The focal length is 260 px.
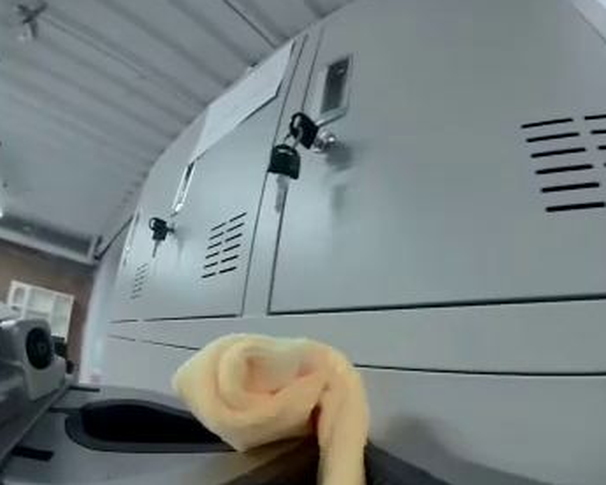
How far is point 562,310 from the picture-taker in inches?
2.96

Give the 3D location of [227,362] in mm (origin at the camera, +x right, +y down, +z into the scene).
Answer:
(-29, 43, 90)

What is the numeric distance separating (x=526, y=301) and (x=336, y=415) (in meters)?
0.093

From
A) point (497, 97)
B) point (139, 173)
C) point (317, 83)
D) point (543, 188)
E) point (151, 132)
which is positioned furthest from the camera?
point (139, 173)

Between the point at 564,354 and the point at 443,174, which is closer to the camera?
the point at 564,354

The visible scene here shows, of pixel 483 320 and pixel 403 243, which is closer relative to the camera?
pixel 483 320

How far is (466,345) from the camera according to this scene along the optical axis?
9.6 cm

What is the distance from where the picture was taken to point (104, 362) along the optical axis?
51.2 cm

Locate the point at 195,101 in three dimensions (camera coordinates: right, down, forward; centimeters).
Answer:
(-75.3, -101.2, 181.4)

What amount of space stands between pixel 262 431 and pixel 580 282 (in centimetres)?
14.3

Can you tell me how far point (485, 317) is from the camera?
9.6cm

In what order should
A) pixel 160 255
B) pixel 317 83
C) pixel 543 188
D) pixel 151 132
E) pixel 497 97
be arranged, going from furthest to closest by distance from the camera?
pixel 151 132 → pixel 160 255 → pixel 317 83 → pixel 497 97 → pixel 543 188

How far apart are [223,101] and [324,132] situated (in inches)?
14.46

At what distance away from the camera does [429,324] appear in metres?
0.111

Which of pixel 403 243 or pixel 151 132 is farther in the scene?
pixel 151 132

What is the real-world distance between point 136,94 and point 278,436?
2.332 m

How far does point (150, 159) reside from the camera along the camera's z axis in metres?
2.395

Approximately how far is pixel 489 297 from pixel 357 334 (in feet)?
0.227

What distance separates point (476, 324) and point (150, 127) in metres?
2.534

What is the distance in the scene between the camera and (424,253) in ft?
0.419

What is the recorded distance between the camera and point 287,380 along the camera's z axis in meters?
0.091

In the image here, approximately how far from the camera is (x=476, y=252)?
0.110 m

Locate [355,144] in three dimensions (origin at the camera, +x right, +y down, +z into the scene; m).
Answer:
(0.038, -0.074, 0.197)
